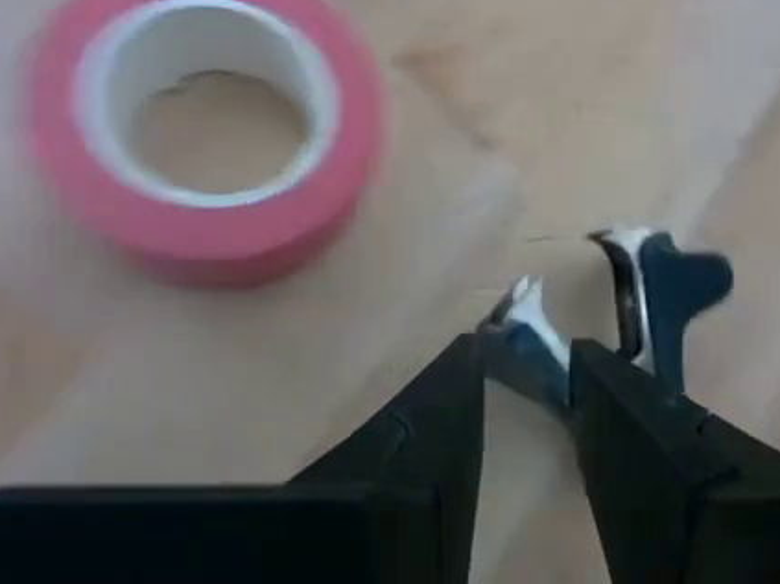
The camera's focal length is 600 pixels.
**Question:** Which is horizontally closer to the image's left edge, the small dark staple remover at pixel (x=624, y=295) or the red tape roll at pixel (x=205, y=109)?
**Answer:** the red tape roll

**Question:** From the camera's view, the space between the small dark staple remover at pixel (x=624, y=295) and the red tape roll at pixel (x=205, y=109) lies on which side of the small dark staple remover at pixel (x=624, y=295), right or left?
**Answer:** left

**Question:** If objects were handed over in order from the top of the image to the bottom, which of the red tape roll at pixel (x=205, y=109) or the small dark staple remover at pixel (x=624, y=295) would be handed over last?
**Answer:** the small dark staple remover

